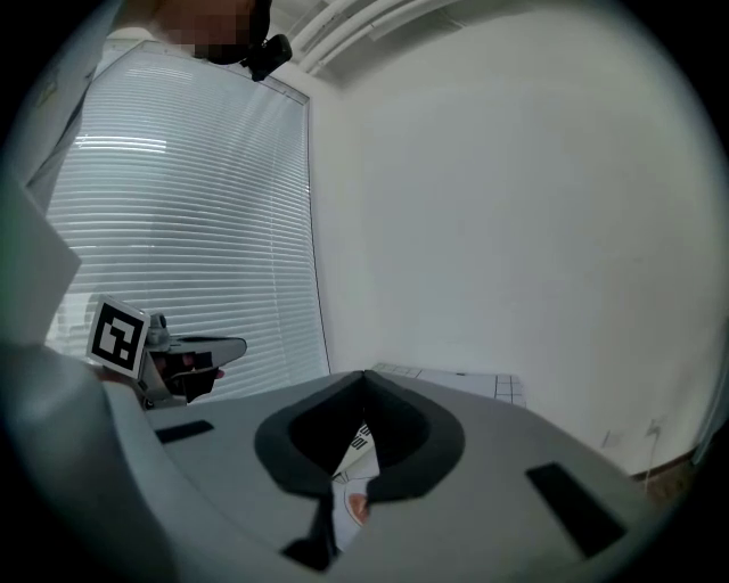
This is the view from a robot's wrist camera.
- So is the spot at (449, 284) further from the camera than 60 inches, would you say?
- no
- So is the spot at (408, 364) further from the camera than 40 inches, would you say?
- no
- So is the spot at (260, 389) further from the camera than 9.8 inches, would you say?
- yes
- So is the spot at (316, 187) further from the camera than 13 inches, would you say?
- yes
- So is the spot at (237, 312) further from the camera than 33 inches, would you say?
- no
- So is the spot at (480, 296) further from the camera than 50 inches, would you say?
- no
